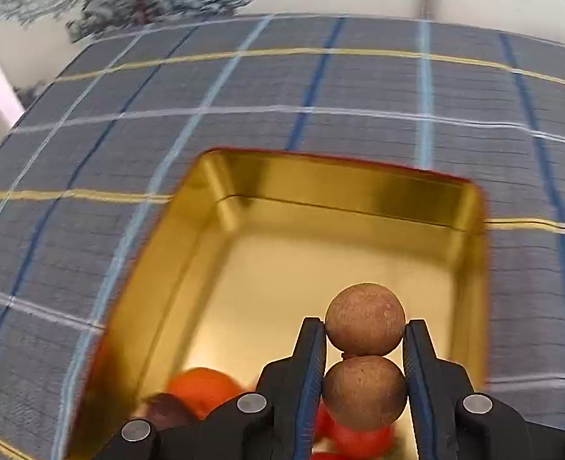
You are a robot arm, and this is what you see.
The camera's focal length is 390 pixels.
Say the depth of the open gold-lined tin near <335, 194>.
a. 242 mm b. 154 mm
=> a
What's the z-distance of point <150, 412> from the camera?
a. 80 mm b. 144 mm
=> b
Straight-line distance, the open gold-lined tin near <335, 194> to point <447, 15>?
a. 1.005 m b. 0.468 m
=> b
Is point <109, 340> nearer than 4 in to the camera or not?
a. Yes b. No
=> b
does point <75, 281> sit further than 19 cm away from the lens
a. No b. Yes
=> b
